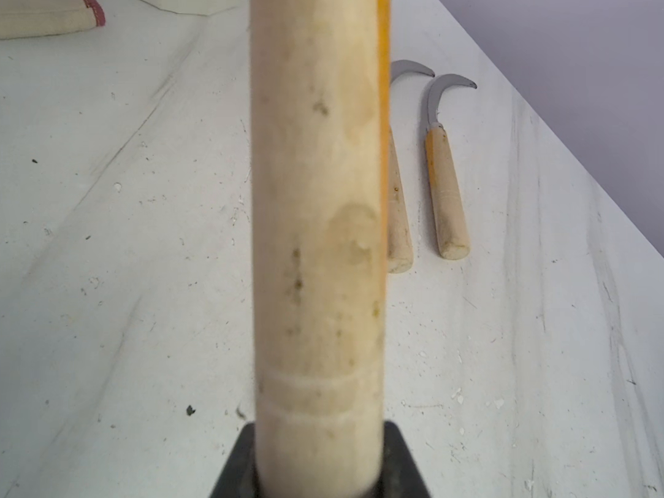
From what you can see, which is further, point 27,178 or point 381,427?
point 27,178

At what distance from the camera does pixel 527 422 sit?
1.012ft

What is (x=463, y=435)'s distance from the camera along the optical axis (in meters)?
0.28

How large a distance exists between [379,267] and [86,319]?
0.18m

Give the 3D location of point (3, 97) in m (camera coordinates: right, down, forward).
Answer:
(-0.180, -0.078, 0.218)

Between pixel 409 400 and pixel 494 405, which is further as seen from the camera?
pixel 494 405

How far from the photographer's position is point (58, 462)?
17.2 cm

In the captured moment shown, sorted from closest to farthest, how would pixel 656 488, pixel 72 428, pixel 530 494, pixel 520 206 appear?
pixel 72 428
pixel 530 494
pixel 656 488
pixel 520 206

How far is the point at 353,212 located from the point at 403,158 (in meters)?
0.33

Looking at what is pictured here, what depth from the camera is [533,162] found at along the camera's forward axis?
1.631 ft

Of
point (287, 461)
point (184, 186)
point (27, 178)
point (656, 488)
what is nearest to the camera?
point (287, 461)

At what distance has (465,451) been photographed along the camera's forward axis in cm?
27.1

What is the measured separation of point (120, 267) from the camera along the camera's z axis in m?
0.21

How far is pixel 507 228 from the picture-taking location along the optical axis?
40.6 centimetres

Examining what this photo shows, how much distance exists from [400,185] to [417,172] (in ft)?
0.20

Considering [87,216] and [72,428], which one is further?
[87,216]

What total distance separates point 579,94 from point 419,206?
0.40 m

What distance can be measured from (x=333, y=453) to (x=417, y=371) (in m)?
0.23

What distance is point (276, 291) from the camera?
63 millimetres

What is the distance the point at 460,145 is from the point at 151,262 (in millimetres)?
330

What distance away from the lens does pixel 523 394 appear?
0.32m

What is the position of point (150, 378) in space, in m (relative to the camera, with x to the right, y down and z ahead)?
(-0.086, 0.057, 0.200)

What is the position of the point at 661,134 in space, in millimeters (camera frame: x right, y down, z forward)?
(440, -145, 550)
